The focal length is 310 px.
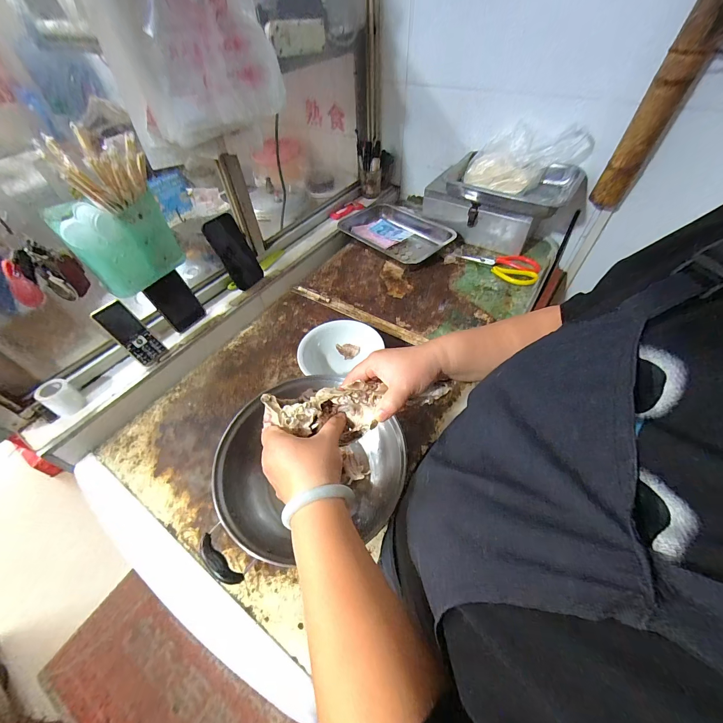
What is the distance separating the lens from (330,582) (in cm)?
24.5

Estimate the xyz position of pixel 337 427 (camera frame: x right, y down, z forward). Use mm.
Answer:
(-28, 78, 371)

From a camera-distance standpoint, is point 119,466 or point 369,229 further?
point 369,229

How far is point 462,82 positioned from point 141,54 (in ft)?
2.554

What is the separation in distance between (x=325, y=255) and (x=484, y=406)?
754 mm

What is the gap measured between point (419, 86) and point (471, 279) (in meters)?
0.520

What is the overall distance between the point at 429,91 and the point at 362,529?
1.058m

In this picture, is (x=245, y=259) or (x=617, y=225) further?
(x=617, y=225)

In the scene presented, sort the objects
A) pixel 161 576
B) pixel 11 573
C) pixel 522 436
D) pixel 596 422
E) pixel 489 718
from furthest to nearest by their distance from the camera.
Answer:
1. pixel 11 573
2. pixel 161 576
3. pixel 522 436
4. pixel 596 422
5. pixel 489 718

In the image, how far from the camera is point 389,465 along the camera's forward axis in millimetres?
473

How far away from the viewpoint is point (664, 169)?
733 millimetres

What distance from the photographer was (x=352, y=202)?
1.036 meters

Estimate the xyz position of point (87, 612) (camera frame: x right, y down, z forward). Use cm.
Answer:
(-104.7, 96.0, 119.8)

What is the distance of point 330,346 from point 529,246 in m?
0.723

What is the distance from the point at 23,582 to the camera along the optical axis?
1.131 m

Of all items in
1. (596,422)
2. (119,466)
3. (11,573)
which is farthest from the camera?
(11,573)

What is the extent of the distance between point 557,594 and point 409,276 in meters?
0.776

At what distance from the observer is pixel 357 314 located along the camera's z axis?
2.471 ft

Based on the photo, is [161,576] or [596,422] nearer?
[596,422]

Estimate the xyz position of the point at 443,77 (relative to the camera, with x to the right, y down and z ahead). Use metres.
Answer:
(0.205, -0.711, 0.787)

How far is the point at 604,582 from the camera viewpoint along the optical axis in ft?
0.431

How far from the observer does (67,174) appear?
0.393m

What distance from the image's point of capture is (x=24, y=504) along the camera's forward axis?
1.150 m
